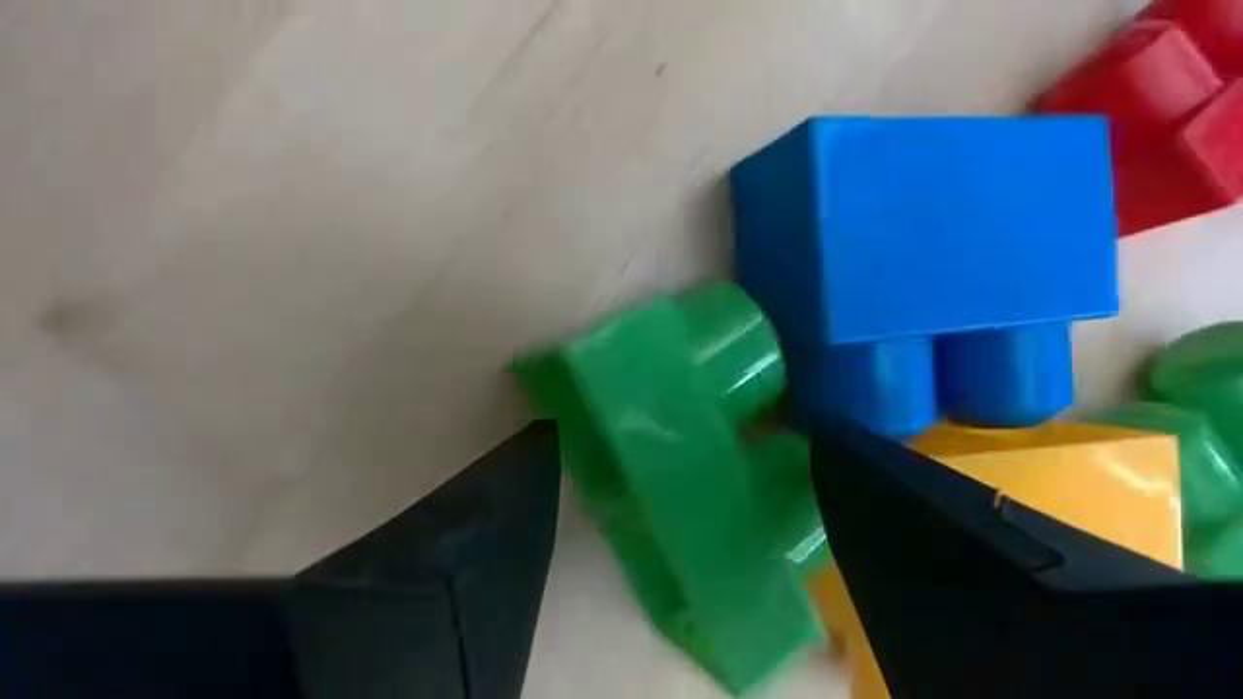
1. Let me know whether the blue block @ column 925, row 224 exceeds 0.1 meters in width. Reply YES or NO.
NO
